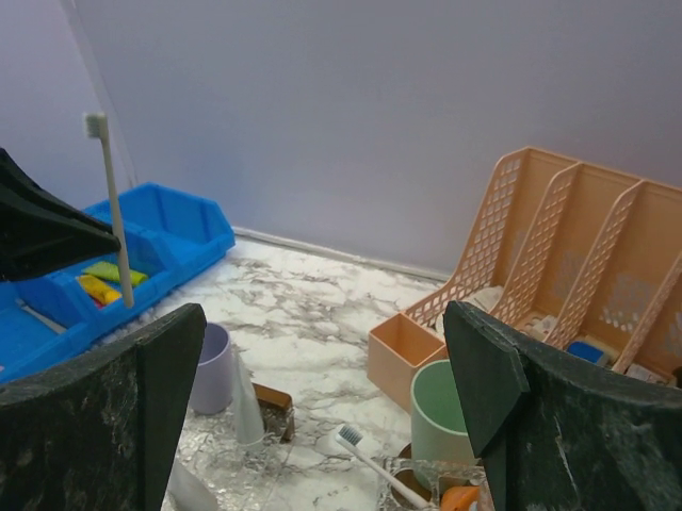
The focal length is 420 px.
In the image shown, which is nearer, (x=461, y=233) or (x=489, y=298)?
(x=489, y=298)

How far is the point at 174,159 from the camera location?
93.5 cm

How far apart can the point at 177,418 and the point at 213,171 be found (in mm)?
857

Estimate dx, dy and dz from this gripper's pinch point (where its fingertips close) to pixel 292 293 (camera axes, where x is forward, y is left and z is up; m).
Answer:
(0.618, 0.085, -0.047)

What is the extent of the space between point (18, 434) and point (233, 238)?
0.808 metres

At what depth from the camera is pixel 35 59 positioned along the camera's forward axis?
777 mm

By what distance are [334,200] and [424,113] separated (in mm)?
248

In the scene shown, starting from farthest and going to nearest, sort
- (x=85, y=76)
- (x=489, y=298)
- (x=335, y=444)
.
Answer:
1. (x=85, y=76)
2. (x=489, y=298)
3. (x=335, y=444)

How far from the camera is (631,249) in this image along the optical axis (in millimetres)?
561

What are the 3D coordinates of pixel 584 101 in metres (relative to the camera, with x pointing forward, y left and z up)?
(0.594, -0.346, 0.223)

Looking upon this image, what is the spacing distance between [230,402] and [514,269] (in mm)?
426

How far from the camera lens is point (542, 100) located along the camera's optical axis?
61.4 centimetres

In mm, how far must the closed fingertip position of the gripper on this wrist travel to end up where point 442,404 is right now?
352

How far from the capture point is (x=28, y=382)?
0.080m

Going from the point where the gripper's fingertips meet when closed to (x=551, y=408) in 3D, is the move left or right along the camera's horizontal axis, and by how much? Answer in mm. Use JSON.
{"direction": "right", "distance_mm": 45}

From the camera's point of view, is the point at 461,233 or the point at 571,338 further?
the point at 461,233

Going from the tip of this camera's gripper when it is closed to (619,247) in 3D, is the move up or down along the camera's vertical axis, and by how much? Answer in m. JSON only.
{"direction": "up", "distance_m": 0.032}

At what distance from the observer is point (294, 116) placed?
77.2 centimetres

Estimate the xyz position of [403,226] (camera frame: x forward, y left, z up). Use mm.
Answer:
(810, -116, 60)

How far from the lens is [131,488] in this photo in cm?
9.5

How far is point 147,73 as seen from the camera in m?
0.842

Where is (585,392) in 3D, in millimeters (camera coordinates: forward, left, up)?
(67, -39, -22)

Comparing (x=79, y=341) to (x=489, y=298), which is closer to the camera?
(x=79, y=341)

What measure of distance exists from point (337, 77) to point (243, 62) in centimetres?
18.3

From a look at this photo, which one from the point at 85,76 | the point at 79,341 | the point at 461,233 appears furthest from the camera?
the point at 85,76

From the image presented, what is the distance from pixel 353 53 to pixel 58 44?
595mm

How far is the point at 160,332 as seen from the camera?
111 millimetres
